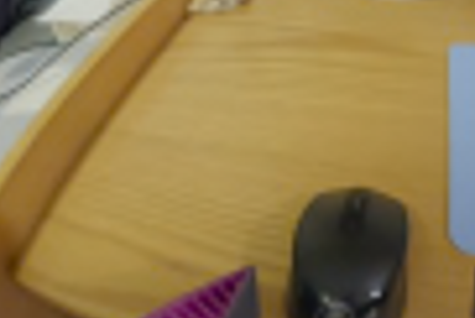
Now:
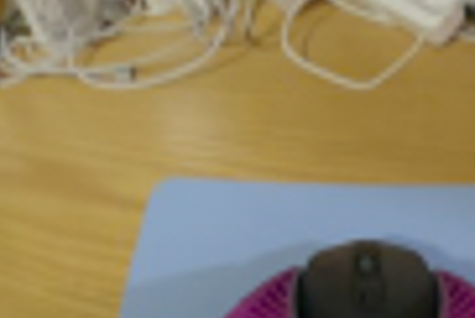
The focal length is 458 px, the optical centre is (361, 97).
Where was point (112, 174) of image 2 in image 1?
[409, 41]
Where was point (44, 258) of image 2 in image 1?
[367, 86]
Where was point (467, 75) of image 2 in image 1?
out of view
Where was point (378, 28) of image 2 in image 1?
out of view
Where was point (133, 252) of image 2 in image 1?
[445, 80]
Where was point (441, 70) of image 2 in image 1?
out of view
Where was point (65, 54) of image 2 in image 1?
out of view
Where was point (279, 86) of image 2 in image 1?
out of view
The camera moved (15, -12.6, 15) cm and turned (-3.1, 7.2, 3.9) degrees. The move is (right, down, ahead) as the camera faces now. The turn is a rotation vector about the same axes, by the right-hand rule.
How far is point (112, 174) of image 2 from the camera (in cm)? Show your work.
In image 1: (409, 41)
Lens distortion: too large to triangulate
Estimated depth ≈ 26.5 cm
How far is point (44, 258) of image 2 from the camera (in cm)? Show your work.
In image 1: (367, 86)
Lens distortion: too large to triangulate
Estimated depth ≈ 21.4 cm
